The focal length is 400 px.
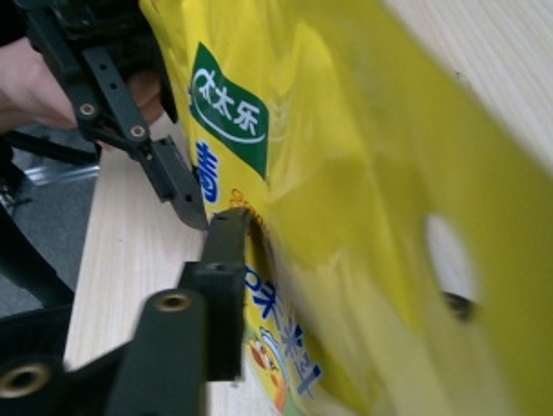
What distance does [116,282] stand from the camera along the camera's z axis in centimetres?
25.9

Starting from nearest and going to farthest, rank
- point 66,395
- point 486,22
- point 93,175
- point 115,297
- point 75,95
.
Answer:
point 66,395, point 75,95, point 115,297, point 486,22, point 93,175

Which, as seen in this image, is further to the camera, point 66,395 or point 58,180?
point 58,180

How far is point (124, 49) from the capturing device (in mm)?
209

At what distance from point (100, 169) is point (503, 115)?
0.299m

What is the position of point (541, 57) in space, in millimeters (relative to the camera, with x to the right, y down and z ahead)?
(180, -103, 282)

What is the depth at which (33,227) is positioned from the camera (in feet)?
3.828

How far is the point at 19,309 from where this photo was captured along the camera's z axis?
1028 mm

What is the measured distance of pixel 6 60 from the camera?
266 millimetres

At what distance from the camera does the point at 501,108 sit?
26.7cm

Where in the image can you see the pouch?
(336,191)

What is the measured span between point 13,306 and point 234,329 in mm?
1235

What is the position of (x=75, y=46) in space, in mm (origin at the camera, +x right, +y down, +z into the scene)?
(-105, -85, 199)

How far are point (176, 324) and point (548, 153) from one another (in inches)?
10.10

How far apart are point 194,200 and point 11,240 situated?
321 millimetres

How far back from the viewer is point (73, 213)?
115.6 centimetres

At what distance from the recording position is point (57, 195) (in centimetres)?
121.0

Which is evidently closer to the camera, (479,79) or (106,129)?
(106,129)
